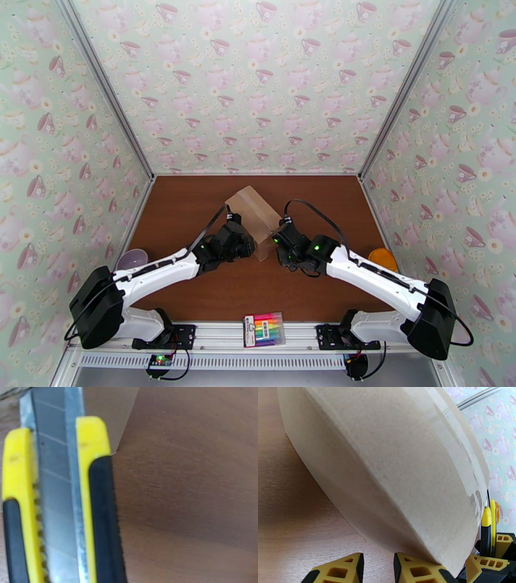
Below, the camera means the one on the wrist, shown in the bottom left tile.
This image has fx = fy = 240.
For the point at (219, 482) versus the yellow-and-black utility knife at (58, 492), closer to the camera is the yellow-and-black utility knife at (58, 492).
The point at (40, 517) has a depth from the camera of 57 mm.
Of the point at (37, 394) and the point at (192, 511), the one nearer the lens is the point at (37, 394).
In this image, the depth of the point at (213, 445) is roughly 256 mm.
From the lens, the point at (181, 418) is about 252 mm away.
